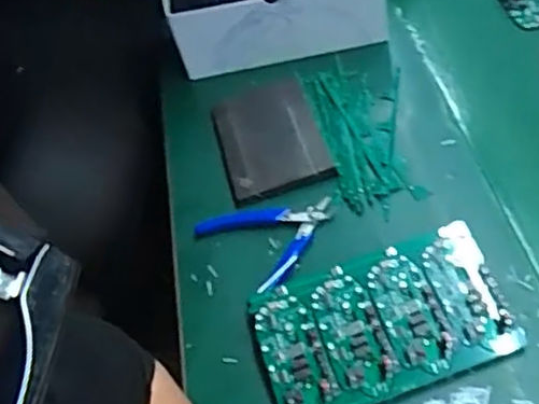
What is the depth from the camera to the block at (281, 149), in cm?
69.0
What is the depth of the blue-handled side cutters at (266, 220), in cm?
61.6
